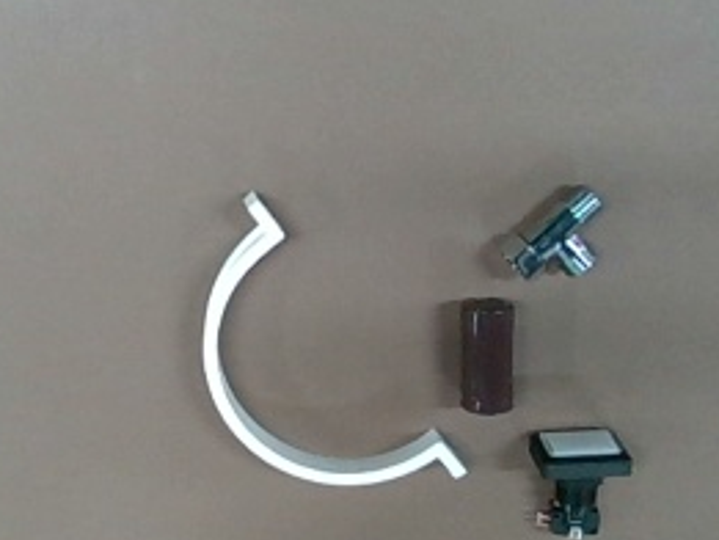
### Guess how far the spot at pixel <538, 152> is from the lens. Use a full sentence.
The range from the camera to the spot at pixel <538, 152> is 60.5 cm.

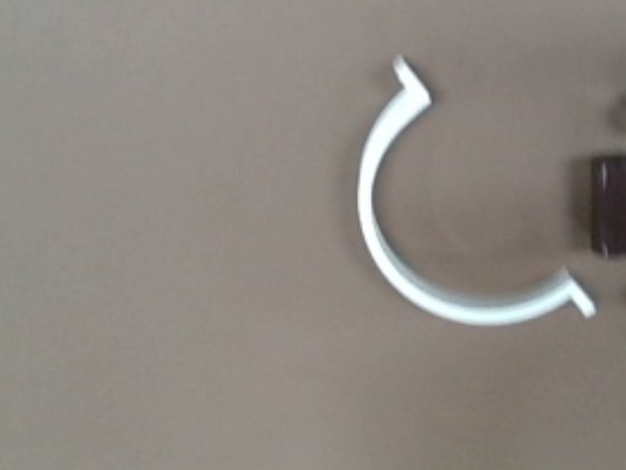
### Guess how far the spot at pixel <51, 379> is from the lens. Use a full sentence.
The range from the camera to the spot at pixel <51, 379> is 62.1 cm.

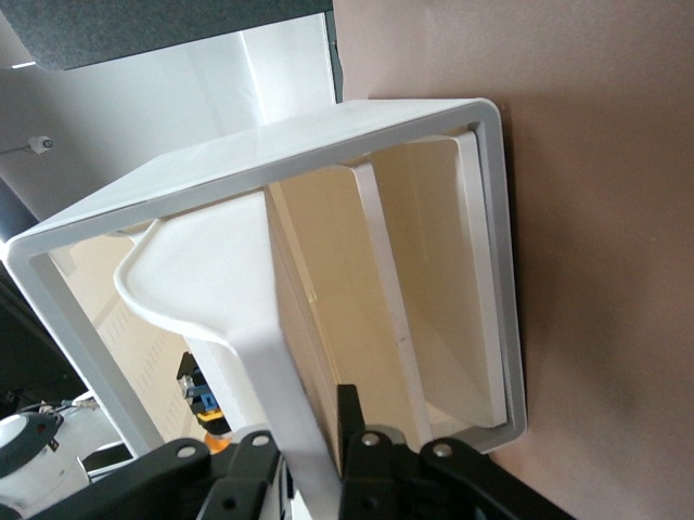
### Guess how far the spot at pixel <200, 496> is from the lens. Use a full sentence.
The range from the camera to the spot at pixel <200, 496> is 10.7 cm.

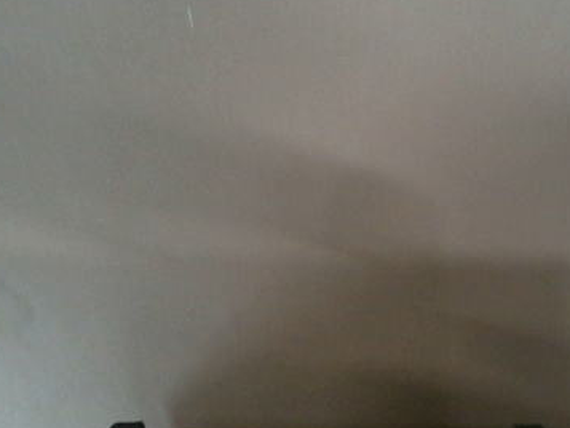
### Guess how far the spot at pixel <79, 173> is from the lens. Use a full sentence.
The range from the camera to the spot at pixel <79, 173> is 28.3 cm.

